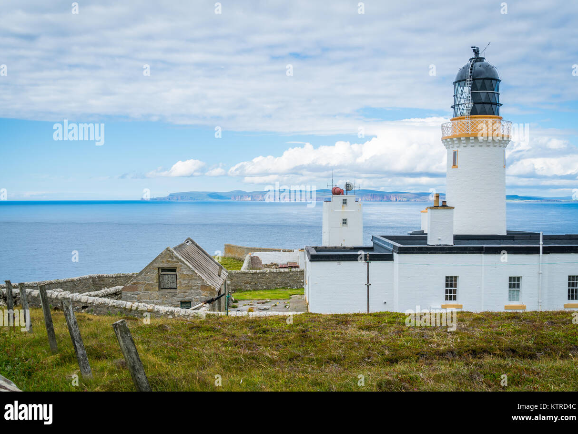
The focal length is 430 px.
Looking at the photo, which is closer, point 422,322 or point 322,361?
point 322,361

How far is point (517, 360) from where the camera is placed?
932cm

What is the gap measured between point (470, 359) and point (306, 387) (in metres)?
4.29

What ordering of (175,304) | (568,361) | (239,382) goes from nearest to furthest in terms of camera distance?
1. (239,382)
2. (568,361)
3. (175,304)

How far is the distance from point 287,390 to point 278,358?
2.64m

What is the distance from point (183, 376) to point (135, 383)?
4.19ft

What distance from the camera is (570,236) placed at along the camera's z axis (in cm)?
2860

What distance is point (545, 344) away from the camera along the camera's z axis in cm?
1079

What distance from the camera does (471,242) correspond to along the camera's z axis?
27608 millimetres

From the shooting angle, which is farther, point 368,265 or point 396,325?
point 368,265

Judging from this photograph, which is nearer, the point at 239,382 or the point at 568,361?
the point at 239,382

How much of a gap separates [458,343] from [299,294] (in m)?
22.3

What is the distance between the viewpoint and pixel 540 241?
23727 millimetres

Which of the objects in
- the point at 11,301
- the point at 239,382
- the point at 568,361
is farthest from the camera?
the point at 11,301

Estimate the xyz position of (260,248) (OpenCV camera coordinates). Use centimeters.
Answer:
(-413, 468, 6345)

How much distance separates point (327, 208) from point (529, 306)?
19973 mm

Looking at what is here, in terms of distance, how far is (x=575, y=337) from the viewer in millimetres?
11346

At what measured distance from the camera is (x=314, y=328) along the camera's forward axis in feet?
43.4

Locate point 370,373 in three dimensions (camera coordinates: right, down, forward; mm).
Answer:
(1529, 2939, 8089)

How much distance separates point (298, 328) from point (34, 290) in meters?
13.3

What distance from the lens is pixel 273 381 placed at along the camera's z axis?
7.71m

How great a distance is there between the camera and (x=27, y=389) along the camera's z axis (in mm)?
7074

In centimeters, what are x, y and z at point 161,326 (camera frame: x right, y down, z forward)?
(-386, 334, 1311)
